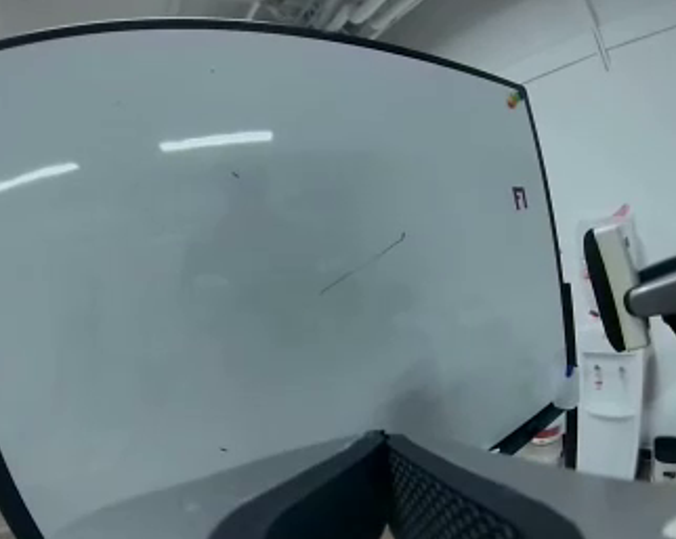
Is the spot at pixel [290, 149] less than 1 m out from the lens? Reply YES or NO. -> YES.
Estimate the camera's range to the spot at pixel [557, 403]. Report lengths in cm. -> The depth is 71.3 cm.
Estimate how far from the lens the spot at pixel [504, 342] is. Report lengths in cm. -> The depth is 65.1 cm.
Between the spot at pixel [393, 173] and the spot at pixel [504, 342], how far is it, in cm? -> About 45.3 cm apart.
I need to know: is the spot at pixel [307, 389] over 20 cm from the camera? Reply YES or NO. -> YES.
